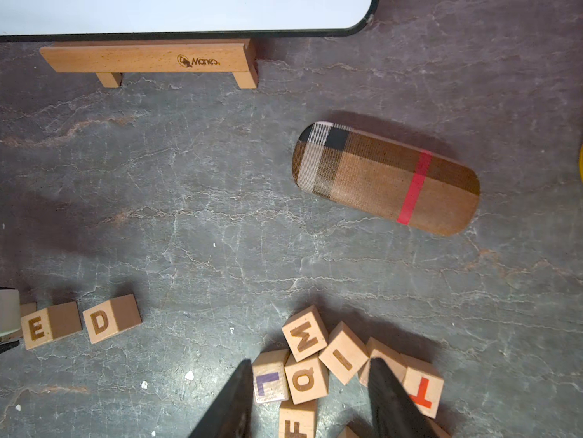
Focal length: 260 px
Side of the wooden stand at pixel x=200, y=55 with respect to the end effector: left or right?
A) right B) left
B) left
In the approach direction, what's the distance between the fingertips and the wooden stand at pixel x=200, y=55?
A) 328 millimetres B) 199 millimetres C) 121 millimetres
B) 199 millimetres
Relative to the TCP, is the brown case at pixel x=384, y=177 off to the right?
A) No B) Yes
B) Yes
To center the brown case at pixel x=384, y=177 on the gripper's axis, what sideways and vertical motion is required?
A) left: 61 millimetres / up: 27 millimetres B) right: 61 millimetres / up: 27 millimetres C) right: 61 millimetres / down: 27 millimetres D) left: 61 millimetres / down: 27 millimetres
B) right: 61 millimetres / up: 27 millimetres
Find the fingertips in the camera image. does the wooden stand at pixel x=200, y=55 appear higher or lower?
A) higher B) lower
A) higher
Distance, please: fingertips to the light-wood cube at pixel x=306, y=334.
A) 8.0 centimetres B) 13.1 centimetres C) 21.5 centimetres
B) 13.1 centimetres
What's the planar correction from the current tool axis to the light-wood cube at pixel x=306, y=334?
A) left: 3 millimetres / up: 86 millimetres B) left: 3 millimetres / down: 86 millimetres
B) left: 3 millimetres / down: 86 millimetres
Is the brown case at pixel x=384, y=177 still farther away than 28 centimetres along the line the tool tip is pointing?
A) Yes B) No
B) No
